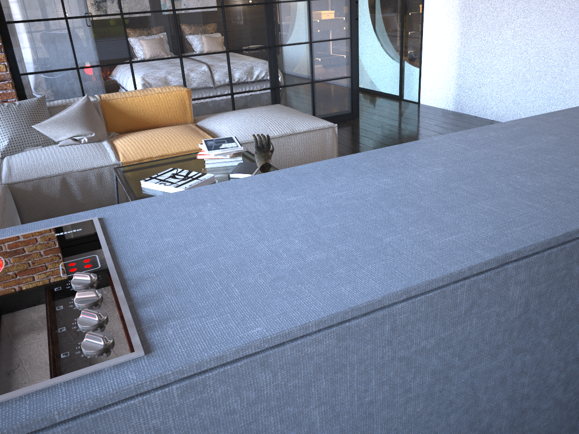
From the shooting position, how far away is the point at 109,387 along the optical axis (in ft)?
1.87

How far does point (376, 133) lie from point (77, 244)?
13.4 feet

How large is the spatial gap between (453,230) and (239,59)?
4050 mm

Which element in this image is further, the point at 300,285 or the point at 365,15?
the point at 365,15

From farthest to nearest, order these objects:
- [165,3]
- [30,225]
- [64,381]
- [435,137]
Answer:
[165,3] → [435,137] → [30,225] → [64,381]

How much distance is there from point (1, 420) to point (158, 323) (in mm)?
208

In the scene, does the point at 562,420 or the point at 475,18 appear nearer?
the point at 562,420

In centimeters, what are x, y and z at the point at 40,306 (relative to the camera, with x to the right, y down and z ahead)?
(-36, 13, 73)

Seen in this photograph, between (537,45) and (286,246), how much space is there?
170 inches

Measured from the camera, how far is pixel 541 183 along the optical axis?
1.05 metres

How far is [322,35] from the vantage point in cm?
485

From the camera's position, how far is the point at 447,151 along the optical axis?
51.2 inches

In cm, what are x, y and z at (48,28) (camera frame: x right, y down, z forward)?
(-185, -147, 385)

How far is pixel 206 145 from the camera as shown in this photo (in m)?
2.80

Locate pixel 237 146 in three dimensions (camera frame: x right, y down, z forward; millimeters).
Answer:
(-284, -407, 2749)

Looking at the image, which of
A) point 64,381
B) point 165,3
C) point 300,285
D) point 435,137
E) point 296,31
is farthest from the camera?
point 296,31

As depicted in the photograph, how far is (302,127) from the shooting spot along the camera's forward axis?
3661mm

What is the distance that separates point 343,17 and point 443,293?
182 inches

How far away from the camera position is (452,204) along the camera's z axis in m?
0.99

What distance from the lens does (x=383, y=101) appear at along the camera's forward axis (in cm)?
607

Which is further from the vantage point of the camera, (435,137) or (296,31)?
(296,31)

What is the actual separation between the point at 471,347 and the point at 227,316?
43cm

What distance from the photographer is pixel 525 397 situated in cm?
97
